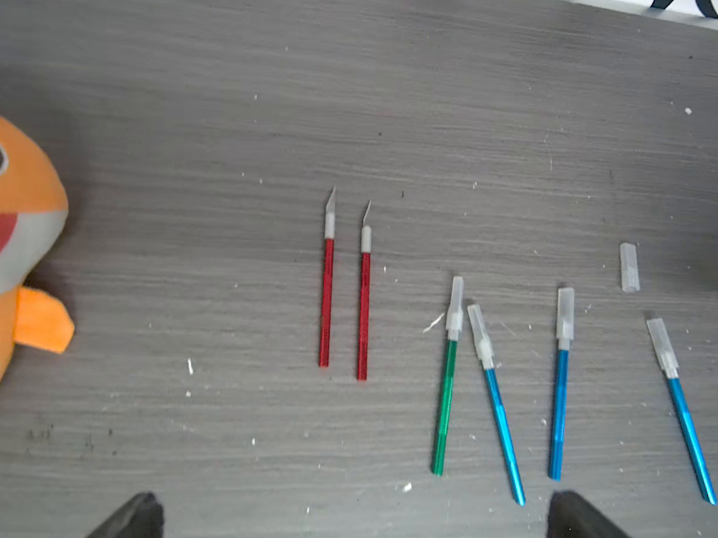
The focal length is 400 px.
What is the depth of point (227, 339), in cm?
29.6
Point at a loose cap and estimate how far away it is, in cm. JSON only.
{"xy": [629, 267], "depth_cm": 35.5}
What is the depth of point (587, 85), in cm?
41.0
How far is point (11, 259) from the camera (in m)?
0.237
